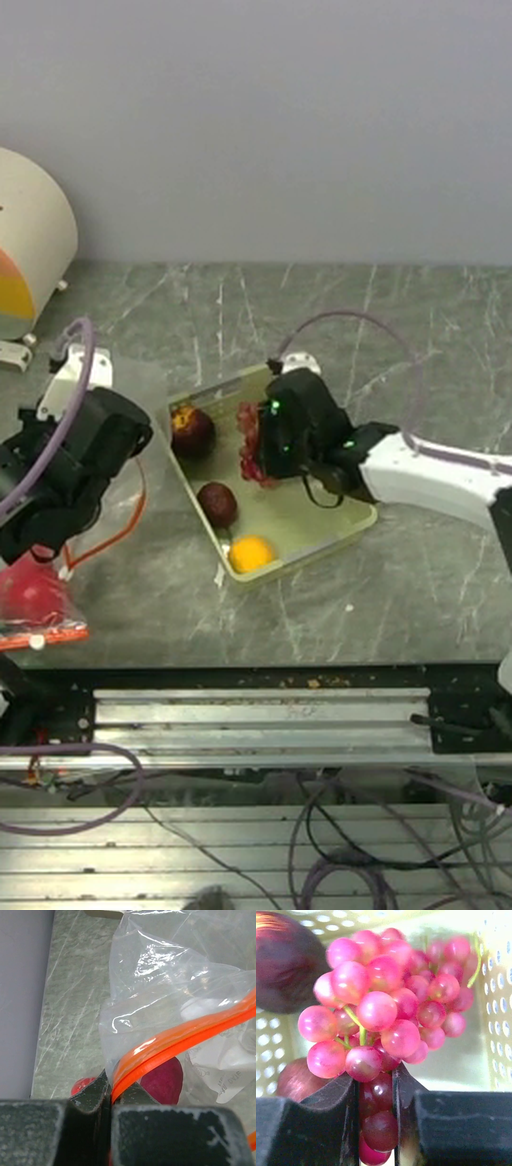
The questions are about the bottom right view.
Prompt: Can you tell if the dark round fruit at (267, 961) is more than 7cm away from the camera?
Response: yes

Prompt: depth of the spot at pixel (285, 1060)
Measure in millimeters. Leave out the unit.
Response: 214

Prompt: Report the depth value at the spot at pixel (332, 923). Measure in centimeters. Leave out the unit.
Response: 18

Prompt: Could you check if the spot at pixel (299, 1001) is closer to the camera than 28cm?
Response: yes

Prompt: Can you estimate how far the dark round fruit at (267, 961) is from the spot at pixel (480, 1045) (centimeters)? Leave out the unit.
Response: 17

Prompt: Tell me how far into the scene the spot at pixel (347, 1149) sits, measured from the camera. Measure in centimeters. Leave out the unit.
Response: 8

